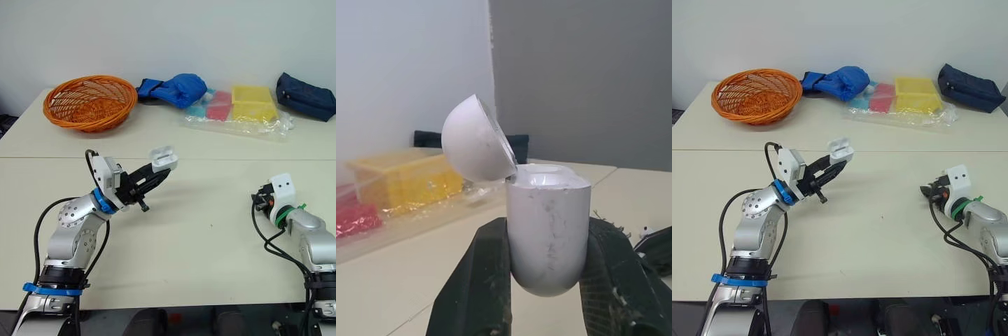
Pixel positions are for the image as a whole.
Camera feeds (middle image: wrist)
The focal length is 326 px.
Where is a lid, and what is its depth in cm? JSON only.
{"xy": [478, 137], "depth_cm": 7.6}
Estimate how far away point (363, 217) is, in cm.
42.7
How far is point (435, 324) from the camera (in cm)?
6.0
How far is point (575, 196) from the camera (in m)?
0.07
